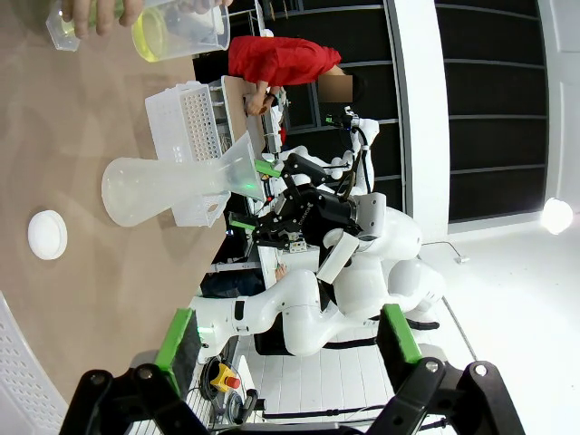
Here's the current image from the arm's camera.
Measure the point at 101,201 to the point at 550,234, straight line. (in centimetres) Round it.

619 centimetres

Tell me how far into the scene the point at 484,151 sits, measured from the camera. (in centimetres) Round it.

440 centimetres

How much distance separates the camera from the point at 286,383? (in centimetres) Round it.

303 centimetres

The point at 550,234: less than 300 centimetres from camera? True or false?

False

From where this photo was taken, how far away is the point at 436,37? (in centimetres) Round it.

370 centimetres

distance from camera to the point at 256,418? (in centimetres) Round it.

120 centimetres

